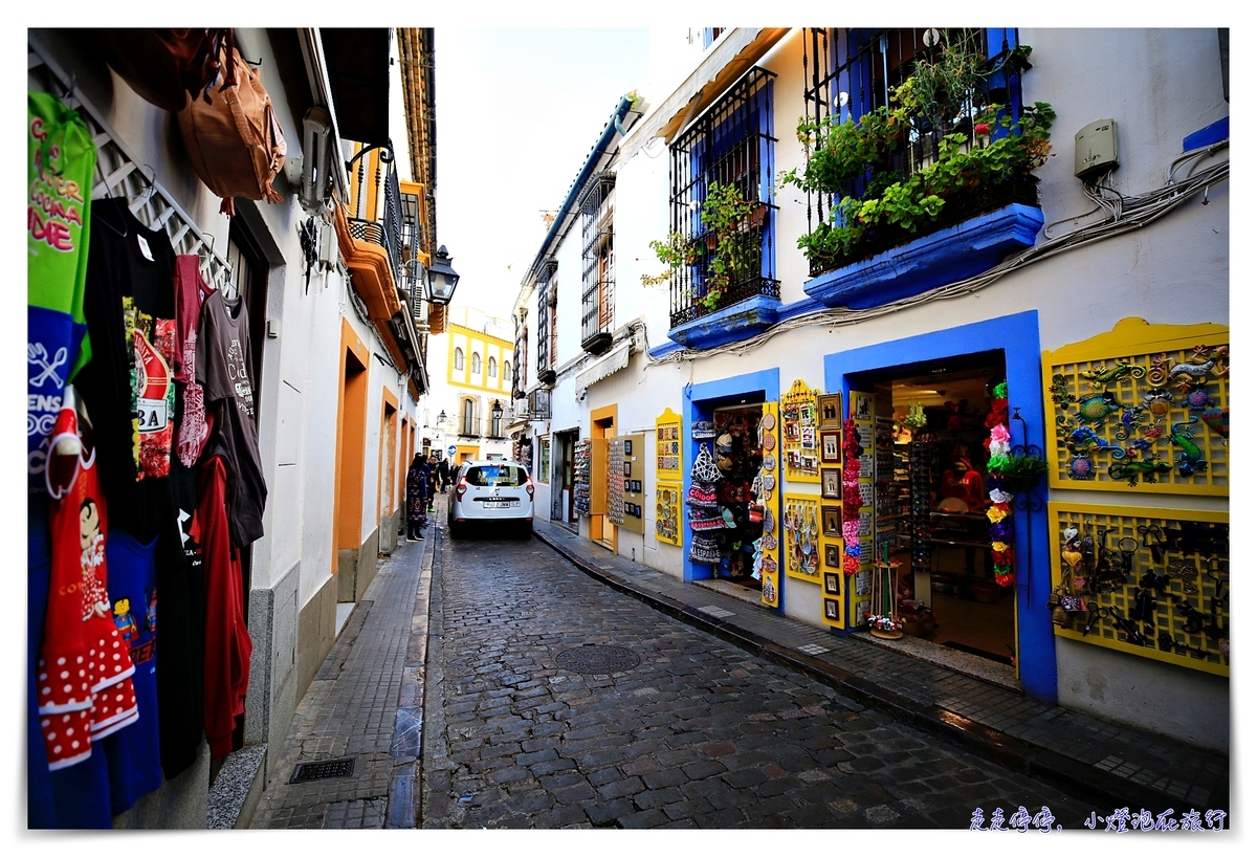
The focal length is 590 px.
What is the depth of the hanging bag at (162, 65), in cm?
163.4
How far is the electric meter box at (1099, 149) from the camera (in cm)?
385.4
